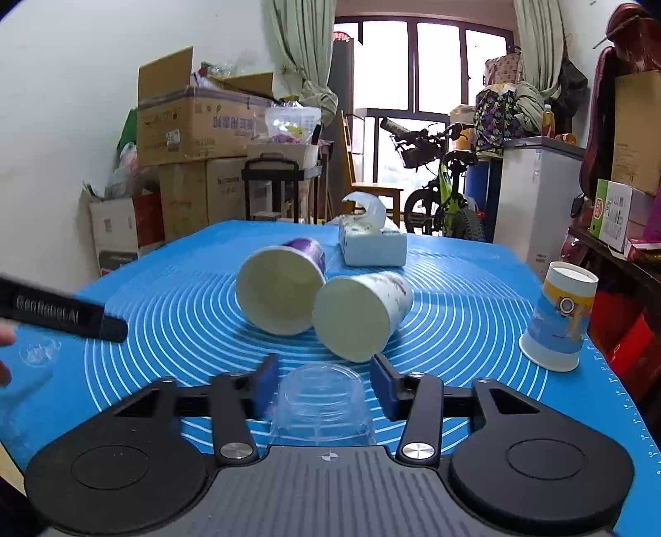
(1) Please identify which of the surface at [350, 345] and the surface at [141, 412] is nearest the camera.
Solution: the surface at [141, 412]
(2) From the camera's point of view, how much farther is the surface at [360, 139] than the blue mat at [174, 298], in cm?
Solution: ~219.8 cm
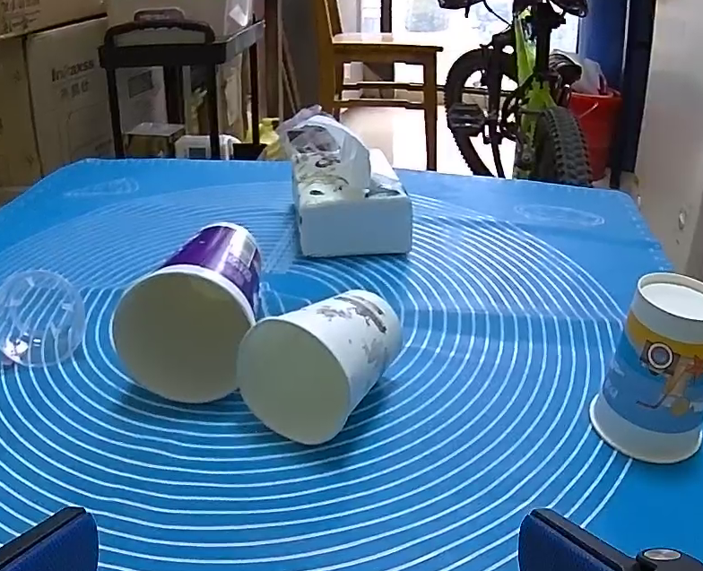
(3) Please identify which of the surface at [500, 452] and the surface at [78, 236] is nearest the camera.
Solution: the surface at [500, 452]
